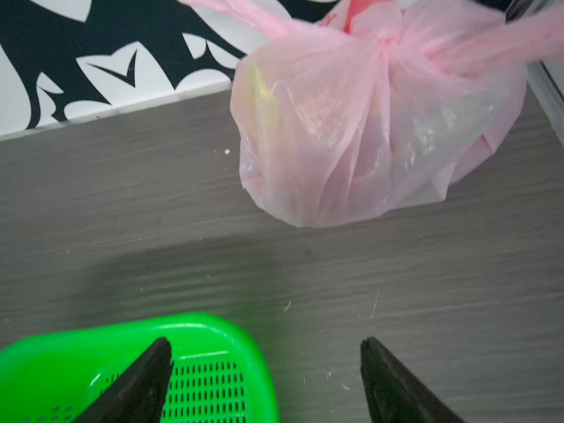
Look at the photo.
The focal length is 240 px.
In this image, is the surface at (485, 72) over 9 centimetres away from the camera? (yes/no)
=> Yes.
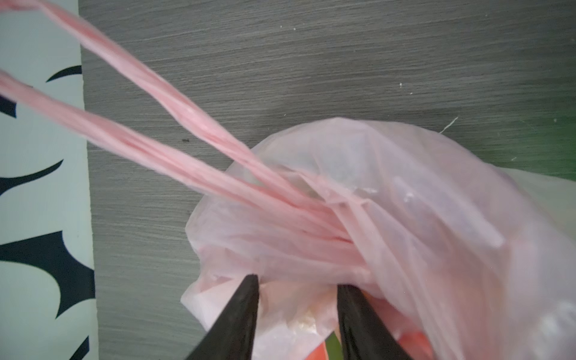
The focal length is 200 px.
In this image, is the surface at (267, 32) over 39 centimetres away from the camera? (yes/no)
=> No.
